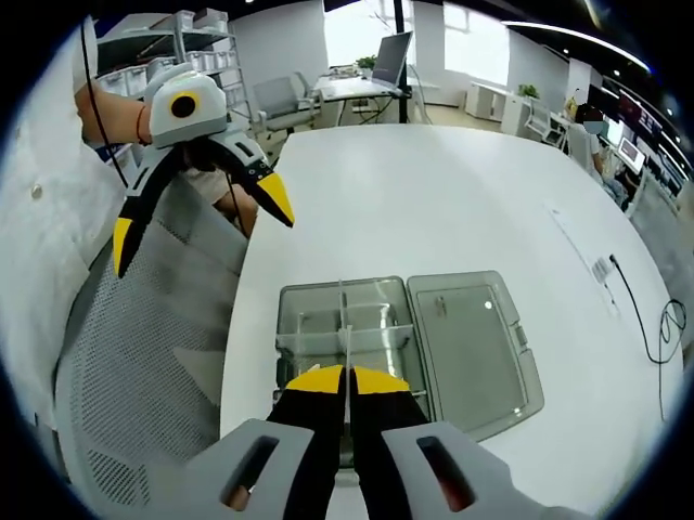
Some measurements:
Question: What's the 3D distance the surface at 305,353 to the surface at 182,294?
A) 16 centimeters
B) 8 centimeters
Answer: A) 16 centimeters

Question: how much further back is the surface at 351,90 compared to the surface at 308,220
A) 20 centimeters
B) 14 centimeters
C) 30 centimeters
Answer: C) 30 centimeters

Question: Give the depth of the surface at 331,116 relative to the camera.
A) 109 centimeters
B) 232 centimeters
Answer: B) 232 centimeters

